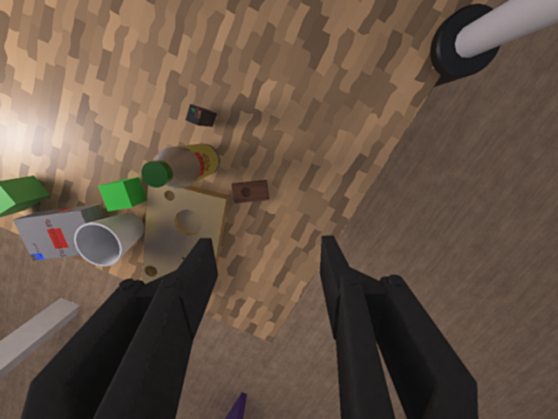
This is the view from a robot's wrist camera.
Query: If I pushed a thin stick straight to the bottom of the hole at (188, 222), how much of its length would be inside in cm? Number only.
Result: 1.0
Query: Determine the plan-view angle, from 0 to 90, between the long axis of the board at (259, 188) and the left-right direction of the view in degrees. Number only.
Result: 6
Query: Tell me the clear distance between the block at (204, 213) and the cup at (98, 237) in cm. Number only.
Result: 1.2
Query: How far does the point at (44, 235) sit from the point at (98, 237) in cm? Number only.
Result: 10.6
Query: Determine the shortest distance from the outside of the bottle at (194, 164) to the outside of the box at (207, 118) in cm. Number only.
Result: 3.0
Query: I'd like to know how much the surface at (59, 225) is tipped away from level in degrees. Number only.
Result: 0
